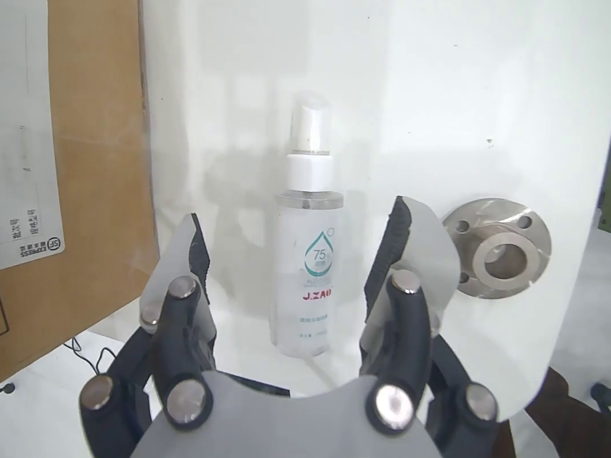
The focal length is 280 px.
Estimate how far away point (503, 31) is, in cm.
12.8
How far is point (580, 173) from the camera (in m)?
0.130
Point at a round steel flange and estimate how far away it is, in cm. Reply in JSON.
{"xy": [502, 242], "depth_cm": 12.8}
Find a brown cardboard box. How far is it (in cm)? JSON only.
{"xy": [45, 301], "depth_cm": 13.7}
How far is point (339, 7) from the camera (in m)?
0.146
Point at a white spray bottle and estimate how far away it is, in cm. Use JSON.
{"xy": [307, 233], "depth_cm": 13.9}
